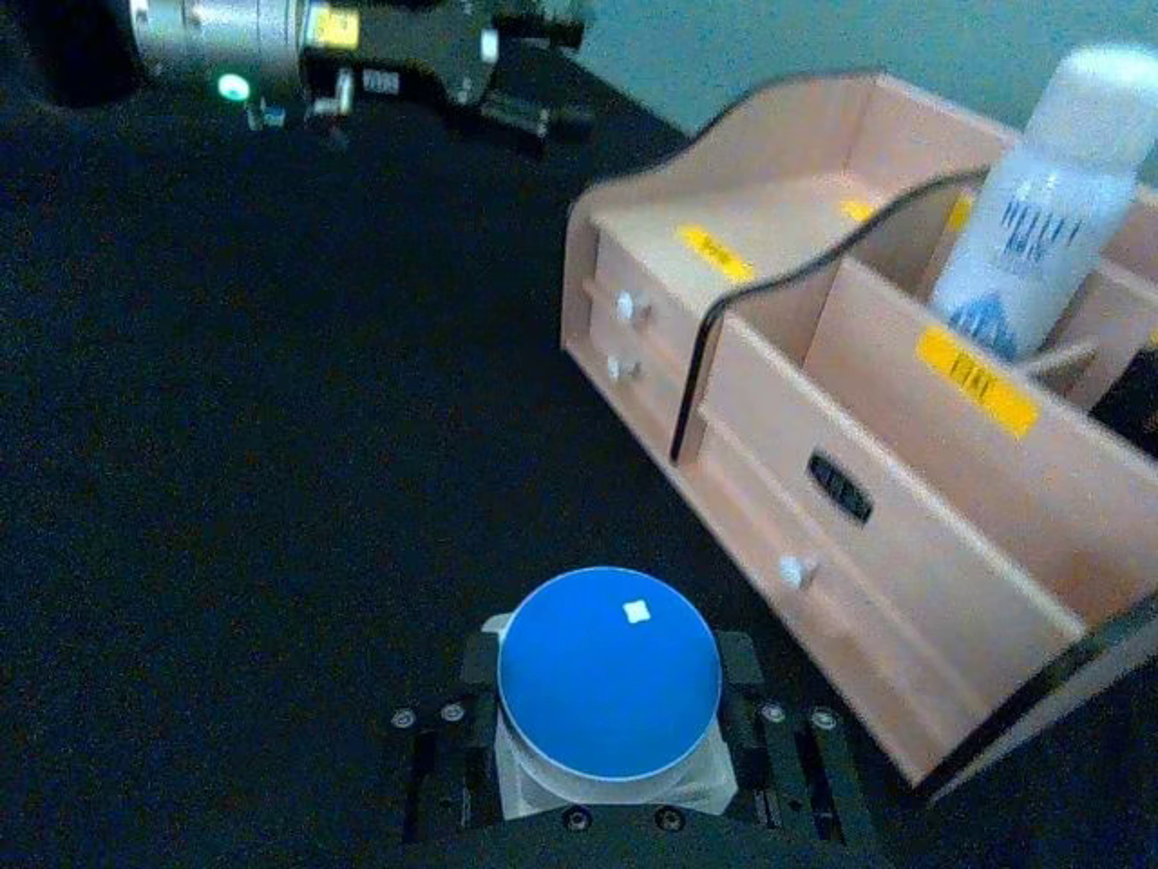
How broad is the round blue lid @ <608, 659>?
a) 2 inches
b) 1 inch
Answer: a) 2 inches
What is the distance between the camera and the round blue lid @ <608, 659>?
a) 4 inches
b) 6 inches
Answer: b) 6 inches
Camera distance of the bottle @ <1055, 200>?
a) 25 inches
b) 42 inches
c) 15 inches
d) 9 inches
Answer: d) 9 inches
